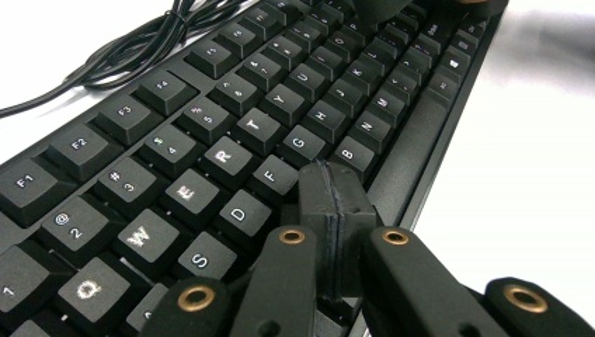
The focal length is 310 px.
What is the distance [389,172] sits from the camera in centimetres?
12.6

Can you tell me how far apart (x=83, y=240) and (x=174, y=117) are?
55 mm

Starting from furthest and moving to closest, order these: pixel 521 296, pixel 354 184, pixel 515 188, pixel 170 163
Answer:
1. pixel 515 188
2. pixel 170 163
3. pixel 354 184
4. pixel 521 296

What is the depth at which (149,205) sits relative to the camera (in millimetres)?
102

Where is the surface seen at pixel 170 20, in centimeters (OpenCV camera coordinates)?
(-6.8, -7.9, 16.2)

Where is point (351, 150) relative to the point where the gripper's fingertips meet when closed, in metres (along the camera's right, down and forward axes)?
(0.013, -0.015, 0.013)

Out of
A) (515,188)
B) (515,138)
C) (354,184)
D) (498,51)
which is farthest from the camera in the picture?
(498,51)

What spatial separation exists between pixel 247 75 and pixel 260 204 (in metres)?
0.065

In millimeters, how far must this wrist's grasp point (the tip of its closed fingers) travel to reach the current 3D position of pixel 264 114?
40

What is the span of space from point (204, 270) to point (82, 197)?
45mm

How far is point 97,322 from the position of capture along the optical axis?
80mm

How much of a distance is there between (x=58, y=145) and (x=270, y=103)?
7.8 cm

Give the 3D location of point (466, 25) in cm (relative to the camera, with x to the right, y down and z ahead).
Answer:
(11.3, -9.6, 20.3)

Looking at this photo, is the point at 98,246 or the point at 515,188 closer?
the point at 98,246

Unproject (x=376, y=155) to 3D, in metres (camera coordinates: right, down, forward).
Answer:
(0.034, -0.006, 0.132)

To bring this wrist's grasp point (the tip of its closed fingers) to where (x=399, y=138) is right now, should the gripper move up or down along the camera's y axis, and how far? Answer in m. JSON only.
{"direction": "up", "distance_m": 0.021}

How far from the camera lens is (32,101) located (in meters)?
0.122

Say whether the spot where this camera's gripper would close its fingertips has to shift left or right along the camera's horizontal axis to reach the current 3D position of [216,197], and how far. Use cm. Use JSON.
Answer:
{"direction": "left", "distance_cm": 3.7}

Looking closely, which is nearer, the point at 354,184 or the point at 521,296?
the point at 521,296

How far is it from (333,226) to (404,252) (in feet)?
0.058

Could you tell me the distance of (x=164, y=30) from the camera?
0.157 meters

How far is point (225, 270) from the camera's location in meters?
0.093

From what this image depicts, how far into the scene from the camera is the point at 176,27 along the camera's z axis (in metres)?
0.160

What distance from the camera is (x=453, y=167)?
15.6cm

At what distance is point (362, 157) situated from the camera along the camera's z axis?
0.415 feet

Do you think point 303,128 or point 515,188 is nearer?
point 303,128

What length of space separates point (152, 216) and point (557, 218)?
7.31 inches
